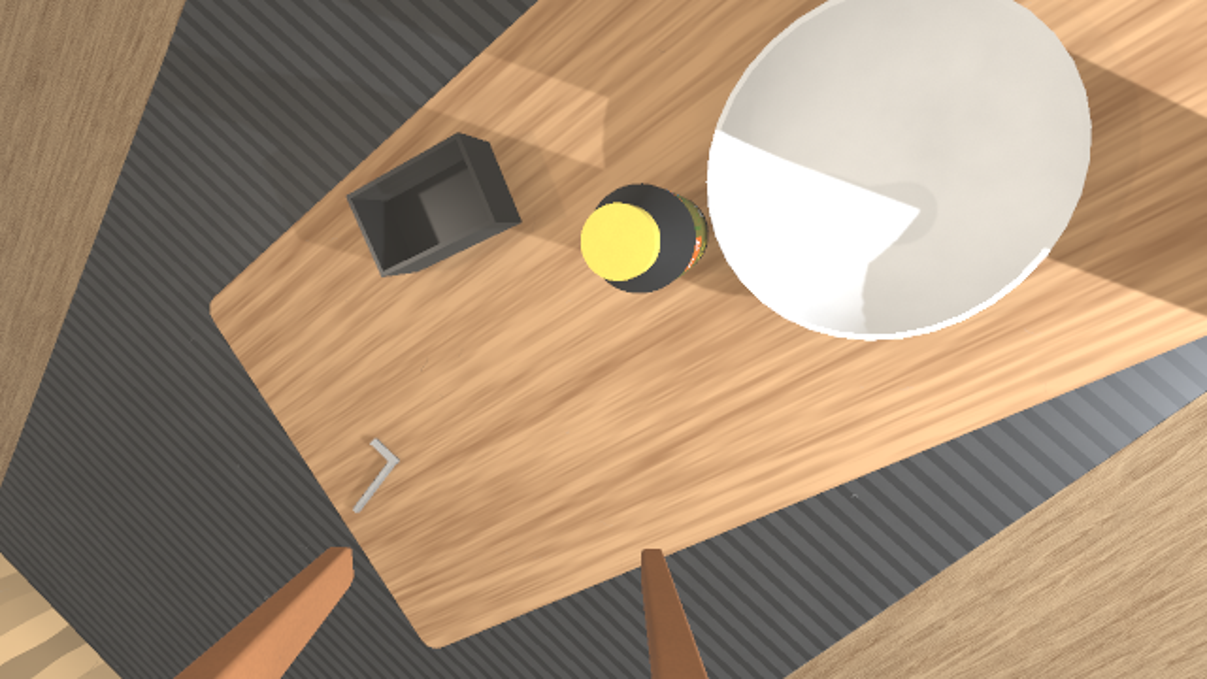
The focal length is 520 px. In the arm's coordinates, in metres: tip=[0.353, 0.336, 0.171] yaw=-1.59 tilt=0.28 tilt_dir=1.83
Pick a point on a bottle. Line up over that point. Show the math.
Bottle: at (636, 238)
Where the gripper would land: (653, 354)
Offset right in the image ~ 0.015 m, after correcting for the viewing angle (in raw pixels, the point is left of the landing spot)
Offset up in the image ~ 0.080 m
Image right, in the arm's axes = (cos(yaw), sin(yaw)) = (cos(-1.59), sin(-1.59)) = (-0.019, -1.000)
Image up, in the arm's axes = (-sin(yaw), cos(yaw)) = (1.000, -0.019)
Move = offset right * image right + offset up * image up = 0.015 * (-0.019, -1.000) + 0.080 * (1.000, -0.019) = (0.080, -0.017) m
New position = tip + move = (0.353, 0.336) + (0.080, -0.017) = (0.433, 0.319) m
Length of the move = sqrt(0.080**2 + (-0.017)**2) = 0.082 m
Lined up to begin with (within 0.02 m)? 0.082 >= 0.02, so no
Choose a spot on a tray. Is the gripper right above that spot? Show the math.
Tray: at (434, 206)
Where the gripper would land: (653, 354)
Offset right in the image ~ -0.157 m
Offset up in the image ~ 0.096 m
Image right, in the arm's axes = (cos(yaw), sin(yaw)) = (cos(-1.59), sin(-1.59)) = (-0.019, -1.000)
Image up, in the arm's axes = (-sin(yaw), cos(yaw)) = (1.000, -0.019)
Move = offset right * image right + offset up * image up = -0.157 * (-0.019, -1.000) + 0.096 * (1.000, -0.019) = (0.099, 0.155) m
New position = tip + move = (0.353, 0.336) + (0.099, 0.155) = (0.452, 0.491) m
Length of the move = sqrt(0.099**2 + 0.155**2) = 0.184 m
Lined up (within 0.02 m)? 0.184 >= 0.02, so no
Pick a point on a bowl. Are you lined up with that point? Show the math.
Bowl: at (898, 163)
Where the gripper would land: (653, 354)
Offset right in the image ~ 0.134 m
Offset up in the image ~ 0.120 m
Image right, in the arm's axes = (cos(yaw), sin(yaw)) = (cos(-1.59), sin(-1.59)) = (-0.019, -1.000)
Image up, in the arm's axes = (-sin(yaw), cos(yaw)) = (1.000, -0.019)
Move = offset right * image right + offset up * image up = 0.134 * (-0.019, -1.000) + 0.120 * (1.000, -0.019) = (0.117, -0.136) m
New position = tip + move = (0.353, 0.336) + (0.117, -0.136) = (0.470, 0.200) m
Length of the move = sqrt(0.117**2 + (-0.136)**2) = 0.179 m
Lined up (within 0.02 m)? 0.179 >= 0.02, so no
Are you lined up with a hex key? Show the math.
Hex key: at (380, 478)
Where the gripper would land: (653, 354)
Offset right in the image ~ -0.222 m
Offset up in the image ~ -0.119 m
Image right, in the arm's axes = (cos(yaw), sin(yaw)) = (cos(-1.59), sin(-1.59)) = (-0.019, -1.000)
Image up, in the arm's axes = (-sin(yaw), cos(yaw)) = (1.000, -0.019)
Move = offset right * image right + offset up * image up = -0.222 * (-0.019, -1.000) + (-0.119) * (1.000, -0.019) = (-0.115, 0.224) m
New position = tip + move = (0.353, 0.336) + (-0.115, 0.224) = (0.238, 0.560) m
Length of the move = sqrt((-0.115)**2 + 0.224**2) = 0.252 m
Lined up (within 0.02 m)? 0.252 >= 0.02, so no
